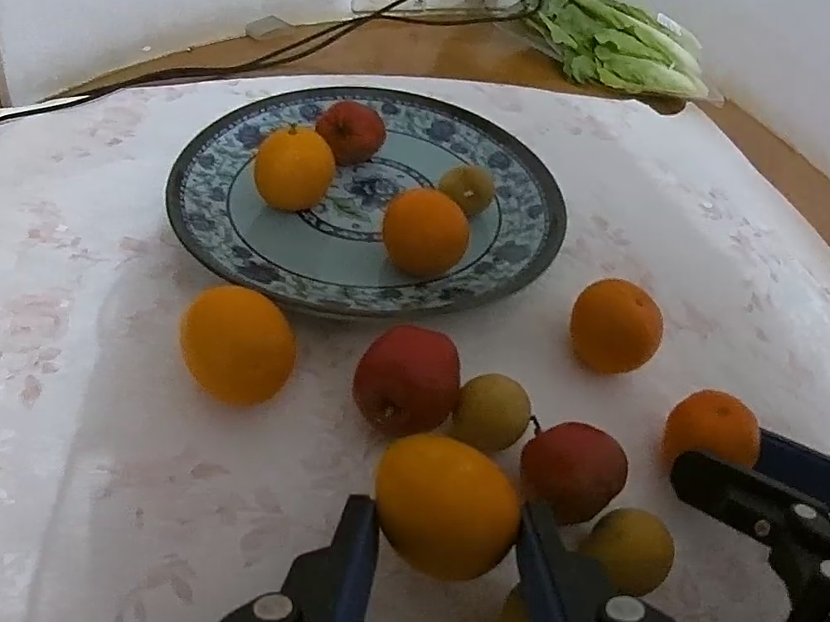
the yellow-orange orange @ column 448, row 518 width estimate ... 35 mm
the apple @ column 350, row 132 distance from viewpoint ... 205 mm
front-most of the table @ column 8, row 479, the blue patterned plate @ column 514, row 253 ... the table
